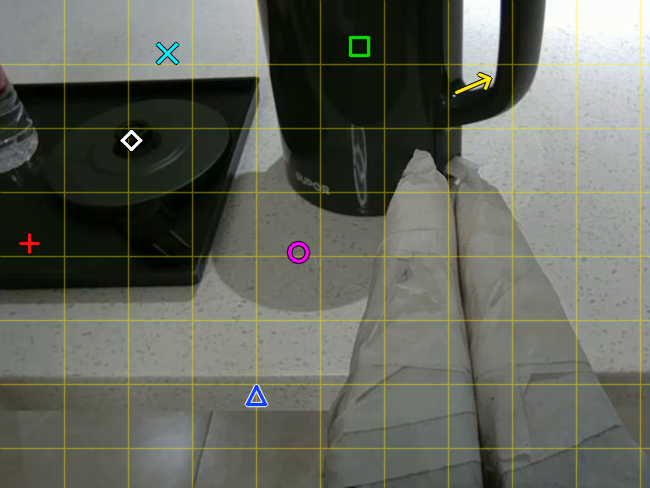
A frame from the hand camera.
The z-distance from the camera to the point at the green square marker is 34 cm.
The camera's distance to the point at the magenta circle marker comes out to 42 cm.
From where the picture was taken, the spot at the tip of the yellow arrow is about 55 cm away.
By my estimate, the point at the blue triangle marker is 36 cm from the camera.
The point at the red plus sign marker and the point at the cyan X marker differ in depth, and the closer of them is the point at the red plus sign marker.
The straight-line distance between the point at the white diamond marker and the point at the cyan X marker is 20 cm.
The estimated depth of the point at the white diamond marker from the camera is 48 cm.
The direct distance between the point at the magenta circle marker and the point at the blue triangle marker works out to 10 cm.
